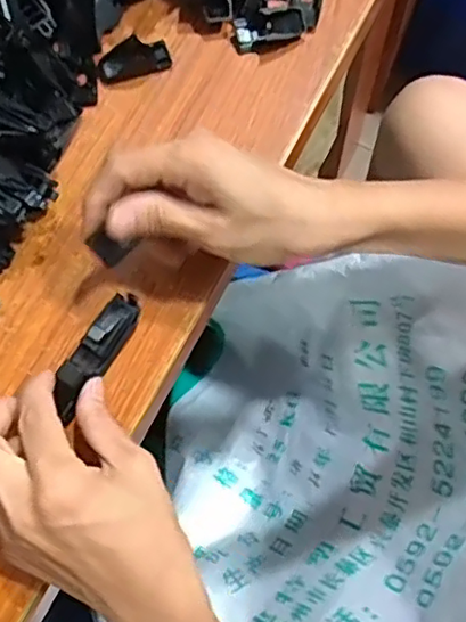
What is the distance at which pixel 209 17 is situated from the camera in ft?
1.348

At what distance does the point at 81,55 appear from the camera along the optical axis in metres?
0.403

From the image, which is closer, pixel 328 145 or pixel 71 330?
pixel 71 330

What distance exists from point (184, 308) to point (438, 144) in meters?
0.297

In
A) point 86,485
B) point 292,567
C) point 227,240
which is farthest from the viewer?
point 292,567

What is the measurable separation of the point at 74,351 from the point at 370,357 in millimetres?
326

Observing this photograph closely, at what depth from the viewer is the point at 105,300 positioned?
1.215ft

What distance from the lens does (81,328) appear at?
369 mm

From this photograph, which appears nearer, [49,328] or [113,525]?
[113,525]

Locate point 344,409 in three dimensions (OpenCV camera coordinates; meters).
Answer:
(0.106, 0.094, 0.644)

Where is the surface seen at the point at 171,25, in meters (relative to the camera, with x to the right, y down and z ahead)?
(-0.037, -0.173, 0.417)

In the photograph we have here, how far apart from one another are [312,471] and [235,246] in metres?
0.396

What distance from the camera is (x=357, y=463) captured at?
620 mm

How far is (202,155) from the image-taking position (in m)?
0.312

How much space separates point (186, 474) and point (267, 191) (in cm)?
45.7

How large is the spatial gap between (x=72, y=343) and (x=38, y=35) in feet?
0.550

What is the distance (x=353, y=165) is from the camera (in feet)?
3.561

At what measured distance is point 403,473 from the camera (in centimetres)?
56.7

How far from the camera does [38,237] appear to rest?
1.258 ft

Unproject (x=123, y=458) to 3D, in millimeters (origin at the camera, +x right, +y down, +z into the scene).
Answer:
(-50, 68, 318)

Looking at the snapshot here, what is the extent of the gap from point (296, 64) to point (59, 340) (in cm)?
21.1

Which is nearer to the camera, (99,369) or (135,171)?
(135,171)

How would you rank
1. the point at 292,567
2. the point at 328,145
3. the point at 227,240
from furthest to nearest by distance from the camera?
the point at 328,145, the point at 292,567, the point at 227,240
